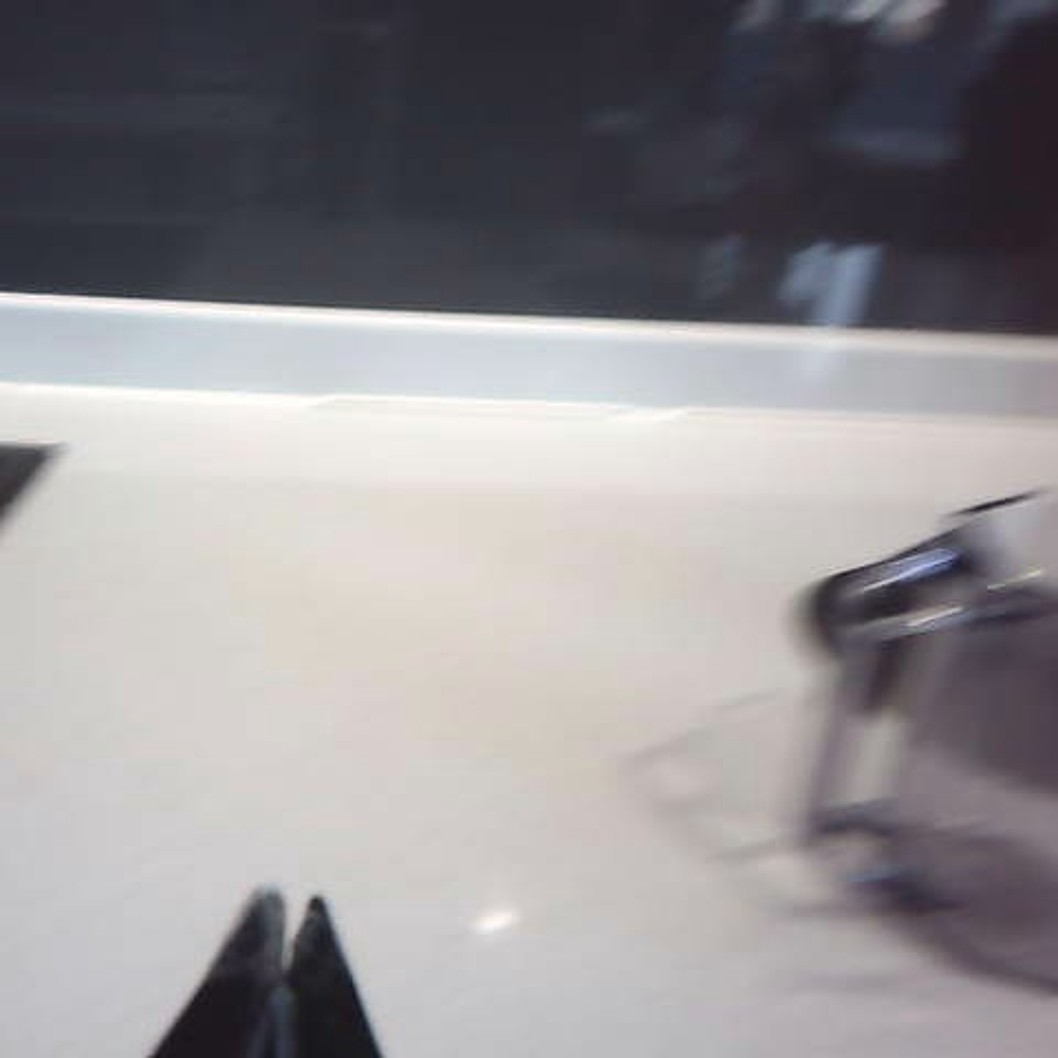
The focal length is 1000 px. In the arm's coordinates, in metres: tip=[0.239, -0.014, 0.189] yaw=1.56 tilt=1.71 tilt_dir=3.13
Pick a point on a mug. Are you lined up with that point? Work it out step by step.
Mug: pixel (966, 706)
Spot straight below the gripper: below the picture
Gap right in the picture ~ 0.146 m
Gap up in the picture ~ 0.135 m
Picture right, in the arm's axes = (cos(yaw), sin(yaw)) = (cos(1.56), sin(1.56)) = (0.011, 1.000)
Picture up, in the arm's axes = (-sin(yaw), cos(yaw)) = (-1.000, 0.011)
Move = gap right * picture right + gap up * picture up = 0.146 * (0.011, 1.000) + 0.135 * (-1.000, 0.011) = (-0.133, 0.147) m
Goal = tip + move = (0.239, -0.014) + (-0.133, 0.147) = (0.106, 0.133) m
Length of the move = sqrt((-0.133)**2 + 0.147**2) = 0.198 m
Lined up (within 0.02 m)? 0.198 >= 0.02, so no
